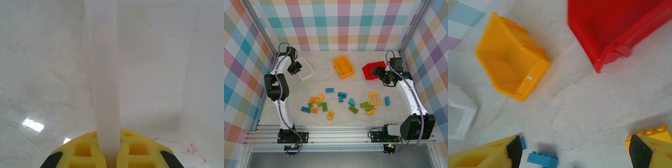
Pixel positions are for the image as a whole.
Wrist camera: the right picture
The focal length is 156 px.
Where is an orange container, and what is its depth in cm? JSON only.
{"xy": [511, 60], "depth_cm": 42.8}
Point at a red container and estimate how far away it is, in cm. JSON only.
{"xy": [622, 17], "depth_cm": 27.5}
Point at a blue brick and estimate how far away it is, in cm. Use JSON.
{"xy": [543, 159], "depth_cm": 32.8}
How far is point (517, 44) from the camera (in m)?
0.308
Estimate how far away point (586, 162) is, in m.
0.308
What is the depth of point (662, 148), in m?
0.071
